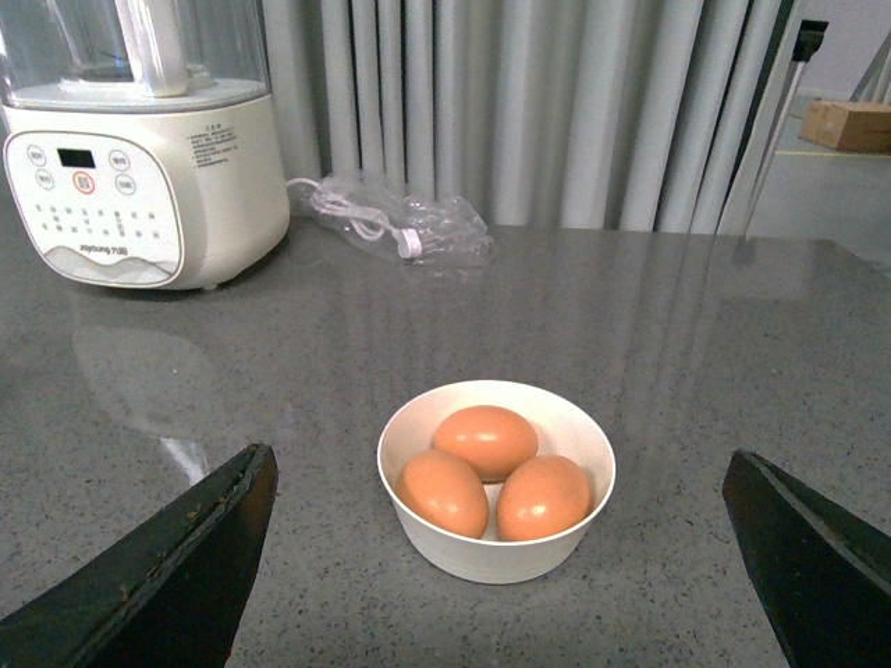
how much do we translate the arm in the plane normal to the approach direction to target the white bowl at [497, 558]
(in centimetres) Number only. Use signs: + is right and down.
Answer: [1.4, 13.6]
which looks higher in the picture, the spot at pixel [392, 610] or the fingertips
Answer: the fingertips
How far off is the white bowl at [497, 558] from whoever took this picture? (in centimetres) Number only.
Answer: 24.4
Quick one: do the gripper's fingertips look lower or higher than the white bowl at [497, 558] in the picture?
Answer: higher
